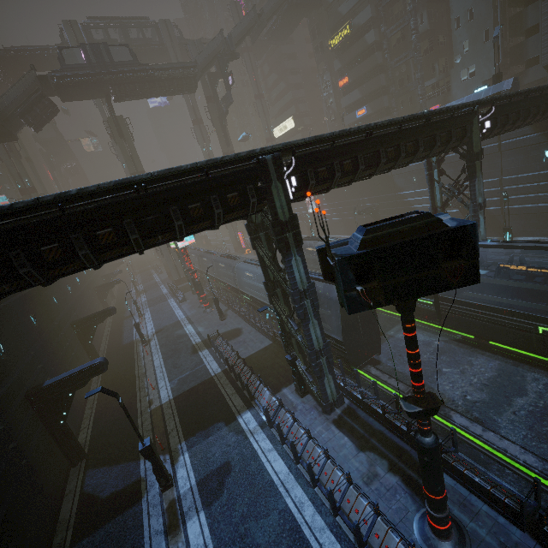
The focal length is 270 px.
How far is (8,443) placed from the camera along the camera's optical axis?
36.6ft

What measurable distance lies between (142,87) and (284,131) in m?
40.2

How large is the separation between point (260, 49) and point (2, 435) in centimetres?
7750

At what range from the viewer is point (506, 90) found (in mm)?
23891

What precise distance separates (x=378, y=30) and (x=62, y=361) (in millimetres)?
56474

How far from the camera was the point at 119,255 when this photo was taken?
28.1 feet

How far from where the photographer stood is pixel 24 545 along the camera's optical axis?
10.1 metres

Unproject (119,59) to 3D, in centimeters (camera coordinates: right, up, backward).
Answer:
(-2896, 4019, -5134)

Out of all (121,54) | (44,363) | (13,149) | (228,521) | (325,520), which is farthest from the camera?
(121,54)

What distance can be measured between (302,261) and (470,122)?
44.2ft

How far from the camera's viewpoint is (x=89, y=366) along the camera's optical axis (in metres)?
14.6

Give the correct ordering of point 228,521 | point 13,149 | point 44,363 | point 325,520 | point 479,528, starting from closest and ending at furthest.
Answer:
point 479,528 → point 325,520 → point 228,521 → point 44,363 → point 13,149

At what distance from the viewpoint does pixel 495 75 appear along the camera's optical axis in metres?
25.9

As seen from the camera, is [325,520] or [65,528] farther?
[65,528]

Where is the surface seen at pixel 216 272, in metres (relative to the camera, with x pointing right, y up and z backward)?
(-7.66, 0.17, -36.31)

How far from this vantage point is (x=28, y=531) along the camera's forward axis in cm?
1053

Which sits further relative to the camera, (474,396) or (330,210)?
(330,210)

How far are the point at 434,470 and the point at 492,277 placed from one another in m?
12.0

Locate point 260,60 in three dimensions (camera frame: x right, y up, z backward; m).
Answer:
(-3.29, 53.02, -68.00)

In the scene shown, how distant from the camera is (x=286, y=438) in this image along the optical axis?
1247 centimetres

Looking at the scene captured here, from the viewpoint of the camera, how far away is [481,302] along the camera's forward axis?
1470 cm

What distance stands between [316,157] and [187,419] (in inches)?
606

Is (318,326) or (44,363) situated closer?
(318,326)
